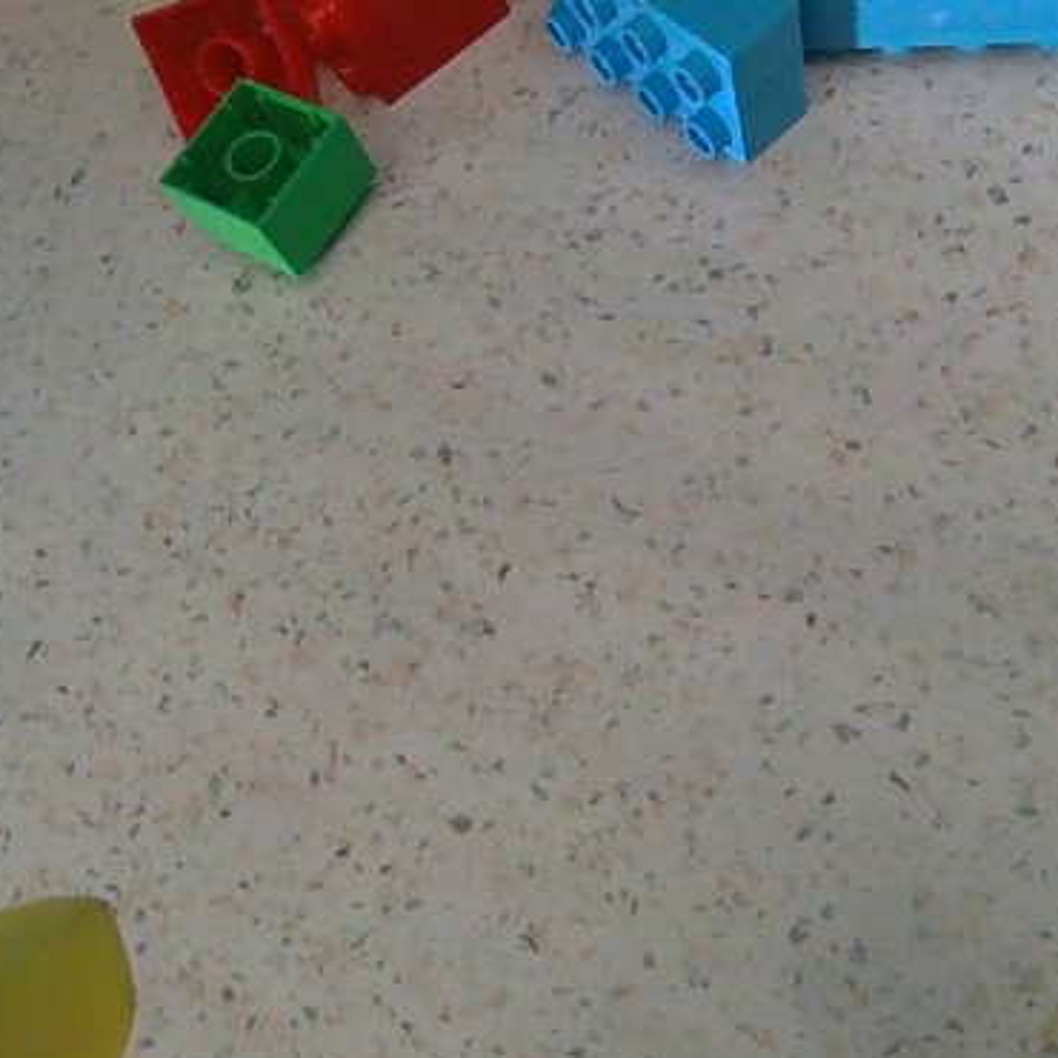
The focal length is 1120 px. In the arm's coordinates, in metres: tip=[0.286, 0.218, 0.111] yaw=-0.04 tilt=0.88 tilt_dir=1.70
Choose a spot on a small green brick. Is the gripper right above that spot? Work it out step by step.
Small green brick: pixel (270, 175)
Where the gripper would land: (758, 981)
Offset right in the picture ≈ -0.093 m
Offset up in the picture ≈ 0.159 m
Picture right, in the arm's axes = (cos(yaw), sin(yaw)) = (cos(-0.04), sin(-0.04)) = (0.999, -0.040)
Picture up, in the arm's axes = (-sin(yaw), cos(yaw)) = (0.040, 0.999)
Move = offset right · picture right + offset up · picture up = -0.093 · (0.999, -0.040) + 0.159 · (0.040, 0.999) = (-0.087, 0.163) m
New position = tip + move = (0.286, 0.218) + (-0.087, 0.163) = (0.199, 0.381) m
Distance to move = √((-0.087)² + 0.163²) = 0.185 m
Lined up (within 0.02 m)? 0.185 ≥ 0.02, so no
